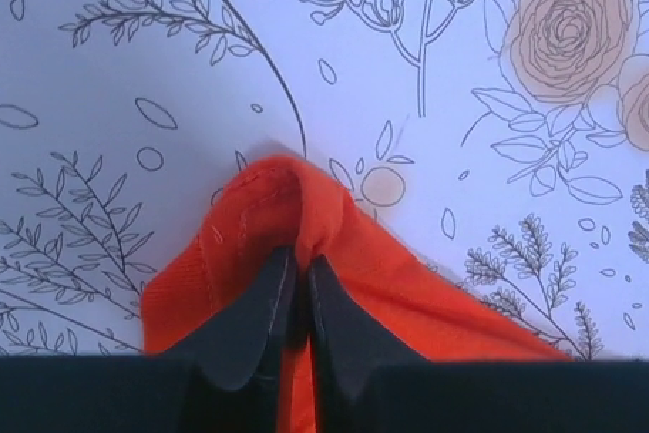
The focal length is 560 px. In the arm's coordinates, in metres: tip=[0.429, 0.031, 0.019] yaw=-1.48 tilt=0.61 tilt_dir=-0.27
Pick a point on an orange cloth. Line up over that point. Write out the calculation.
Orange cloth: pixel (281, 201)
Where the gripper would land: (298, 263)
Error right in the image ~ -0.005 m
Error up in the image ~ 0.019 m
Image right, in the arm's axes = (cos(yaw), sin(yaw)) = (cos(-1.48), sin(-1.48)) = (0.091, -0.996)
Image up, in the arm's axes = (-sin(yaw), cos(yaw)) = (0.996, 0.091)
Move = error right * image right + error up * image up = -0.005 * (0.091, -0.996) + 0.019 * (0.996, 0.091) = (0.018, 0.007) m
Goal = tip + move = (0.429, 0.031) + (0.018, 0.007) = (0.447, 0.038) m
Distance to move = sqrt(0.018**2 + 0.007**2) = 0.019 m
Lined up before moving (within 0.02 m)? 0.019 < 0.02, so yes
